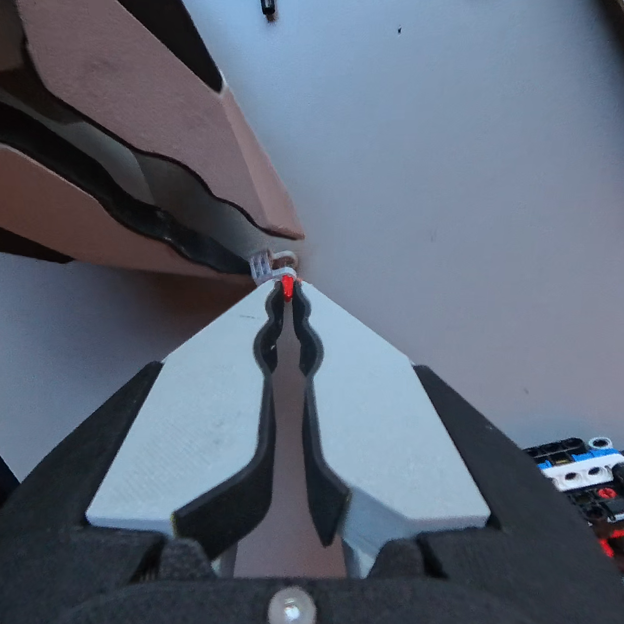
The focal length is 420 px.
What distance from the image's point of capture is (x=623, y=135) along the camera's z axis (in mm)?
150

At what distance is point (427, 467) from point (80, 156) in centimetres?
12.1

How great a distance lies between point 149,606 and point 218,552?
24 millimetres

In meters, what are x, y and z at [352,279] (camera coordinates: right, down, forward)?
(0.016, -0.013, 0.172)

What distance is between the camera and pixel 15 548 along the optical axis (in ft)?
0.185

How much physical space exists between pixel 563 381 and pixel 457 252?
0.218 ft

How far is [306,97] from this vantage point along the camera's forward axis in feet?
0.526

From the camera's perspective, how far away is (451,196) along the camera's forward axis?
161mm

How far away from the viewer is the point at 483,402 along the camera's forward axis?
0.176m

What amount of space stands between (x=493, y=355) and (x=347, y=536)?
0.122 m

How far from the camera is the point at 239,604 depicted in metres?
0.049

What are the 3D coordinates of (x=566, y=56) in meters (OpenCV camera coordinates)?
(0.084, -0.085, 0.148)

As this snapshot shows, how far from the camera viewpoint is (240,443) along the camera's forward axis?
0.245 feet

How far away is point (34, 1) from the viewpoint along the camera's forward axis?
80 millimetres

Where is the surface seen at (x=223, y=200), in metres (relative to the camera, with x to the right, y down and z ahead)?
(-0.027, -0.033, 0.125)

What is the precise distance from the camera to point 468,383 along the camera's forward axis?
17.5 centimetres
